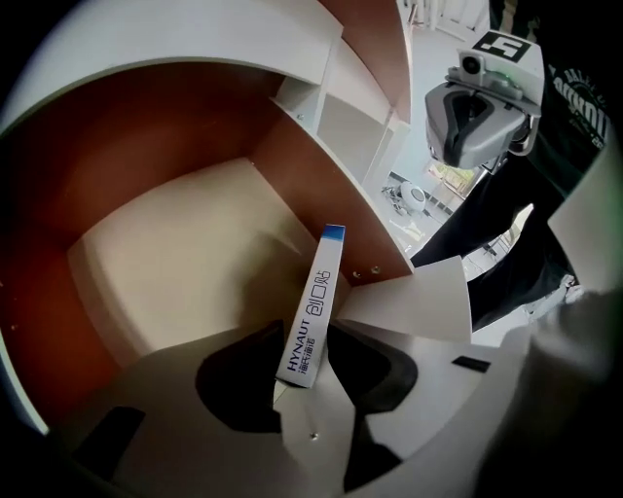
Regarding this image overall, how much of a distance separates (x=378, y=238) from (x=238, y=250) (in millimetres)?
158

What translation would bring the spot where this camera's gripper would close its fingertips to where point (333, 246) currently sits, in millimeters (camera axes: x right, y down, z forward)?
(13, -57, 16)

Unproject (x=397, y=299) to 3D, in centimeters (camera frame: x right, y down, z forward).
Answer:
(10.0, 5.5, 14.7)

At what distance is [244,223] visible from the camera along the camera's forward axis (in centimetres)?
17.0

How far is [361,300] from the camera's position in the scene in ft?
0.63

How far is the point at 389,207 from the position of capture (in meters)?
1.43

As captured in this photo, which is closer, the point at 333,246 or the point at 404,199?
the point at 333,246

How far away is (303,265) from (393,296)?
0.392 feet

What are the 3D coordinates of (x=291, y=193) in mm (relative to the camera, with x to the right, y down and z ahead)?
(-24, -79, 194)

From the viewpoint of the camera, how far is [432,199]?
208.9 centimetres

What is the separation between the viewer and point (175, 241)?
0.398 ft

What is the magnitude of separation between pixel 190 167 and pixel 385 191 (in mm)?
1861

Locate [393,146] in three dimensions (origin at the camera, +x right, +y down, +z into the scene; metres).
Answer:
(0.672, -0.830, 0.928)

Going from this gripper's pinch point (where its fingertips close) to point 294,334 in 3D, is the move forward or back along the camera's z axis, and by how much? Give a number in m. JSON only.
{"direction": "back", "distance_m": 0.021}

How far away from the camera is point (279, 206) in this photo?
0.20m

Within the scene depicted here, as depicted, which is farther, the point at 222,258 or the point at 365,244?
the point at 365,244

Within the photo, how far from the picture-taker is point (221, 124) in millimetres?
122

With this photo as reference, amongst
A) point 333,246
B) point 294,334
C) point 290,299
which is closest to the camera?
point 294,334

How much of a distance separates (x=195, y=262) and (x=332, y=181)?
16.9 centimetres

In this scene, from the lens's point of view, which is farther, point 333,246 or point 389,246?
point 389,246

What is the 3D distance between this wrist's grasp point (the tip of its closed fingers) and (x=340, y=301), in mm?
111

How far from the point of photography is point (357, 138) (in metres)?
0.51

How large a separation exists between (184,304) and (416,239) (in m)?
1.85

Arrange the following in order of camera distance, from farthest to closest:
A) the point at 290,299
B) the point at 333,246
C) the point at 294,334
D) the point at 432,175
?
1. the point at 432,175
2. the point at 290,299
3. the point at 333,246
4. the point at 294,334

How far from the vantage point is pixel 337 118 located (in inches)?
16.98

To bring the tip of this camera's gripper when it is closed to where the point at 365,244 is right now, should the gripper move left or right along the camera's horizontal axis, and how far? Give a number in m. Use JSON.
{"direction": "right", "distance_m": 0.061}

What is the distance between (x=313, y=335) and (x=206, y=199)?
0.600 ft
